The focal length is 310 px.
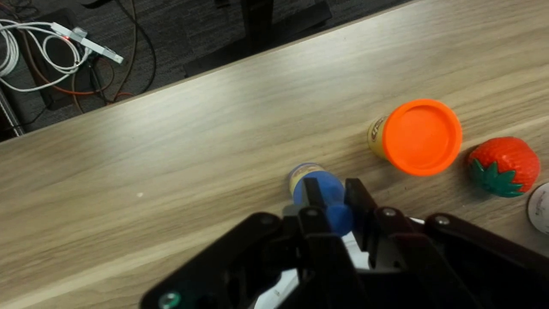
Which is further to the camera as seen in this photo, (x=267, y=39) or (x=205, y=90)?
(x=267, y=39)

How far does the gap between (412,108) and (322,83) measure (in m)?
0.08

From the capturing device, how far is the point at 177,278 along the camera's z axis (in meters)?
0.09

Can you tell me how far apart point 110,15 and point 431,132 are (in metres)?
1.41

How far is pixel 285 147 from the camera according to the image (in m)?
0.26

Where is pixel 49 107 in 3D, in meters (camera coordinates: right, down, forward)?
(-0.911, -0.199, 1.265)

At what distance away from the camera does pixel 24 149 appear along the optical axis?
247 millimetres

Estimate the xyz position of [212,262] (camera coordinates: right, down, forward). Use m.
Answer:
(-0.020, 0.032, 0.096)

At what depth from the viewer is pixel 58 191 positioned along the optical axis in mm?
250

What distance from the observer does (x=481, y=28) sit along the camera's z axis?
0.26m

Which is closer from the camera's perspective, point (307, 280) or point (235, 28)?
point (307, 280)

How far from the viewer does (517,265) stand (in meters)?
0.10

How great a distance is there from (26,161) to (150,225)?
108mm

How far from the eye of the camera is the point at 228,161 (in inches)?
10.06

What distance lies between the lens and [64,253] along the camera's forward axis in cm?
25.4

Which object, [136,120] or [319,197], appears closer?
[319,197]

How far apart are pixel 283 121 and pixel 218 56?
1.06 m
